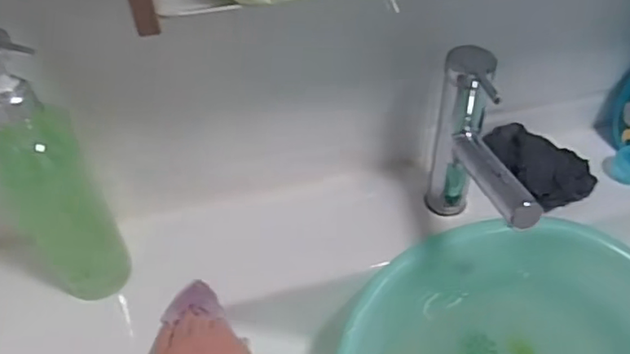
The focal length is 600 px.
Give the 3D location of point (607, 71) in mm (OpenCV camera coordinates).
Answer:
(357, -129, 707)

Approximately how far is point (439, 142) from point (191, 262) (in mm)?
305

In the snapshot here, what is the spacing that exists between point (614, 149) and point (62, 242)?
24.50 inches

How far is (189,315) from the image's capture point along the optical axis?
1.901 feet

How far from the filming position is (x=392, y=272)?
627mm

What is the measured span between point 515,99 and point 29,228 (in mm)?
542

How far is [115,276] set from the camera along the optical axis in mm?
614

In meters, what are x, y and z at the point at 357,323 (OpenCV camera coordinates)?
(0.044, 0.150, 0.601)

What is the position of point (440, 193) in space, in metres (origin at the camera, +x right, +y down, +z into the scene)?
(0.140, 0.018, 0.653)

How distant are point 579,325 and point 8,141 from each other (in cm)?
60.0

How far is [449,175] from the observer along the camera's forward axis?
0.636 metres

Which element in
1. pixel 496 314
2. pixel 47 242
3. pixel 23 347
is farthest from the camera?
pixel 496 314

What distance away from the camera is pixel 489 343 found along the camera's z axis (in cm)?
69.2

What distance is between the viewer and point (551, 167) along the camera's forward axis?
0.642 m

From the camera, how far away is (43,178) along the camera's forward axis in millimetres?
524

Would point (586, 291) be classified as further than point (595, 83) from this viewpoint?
No

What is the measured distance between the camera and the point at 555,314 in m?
0.666

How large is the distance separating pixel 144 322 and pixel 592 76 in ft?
1.991

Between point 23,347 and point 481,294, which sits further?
point 481,294

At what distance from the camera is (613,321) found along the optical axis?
62.4 cm

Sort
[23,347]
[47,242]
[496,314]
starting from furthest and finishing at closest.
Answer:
[496,314]
[23,347]
[47,242]

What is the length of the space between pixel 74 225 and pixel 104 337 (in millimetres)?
178
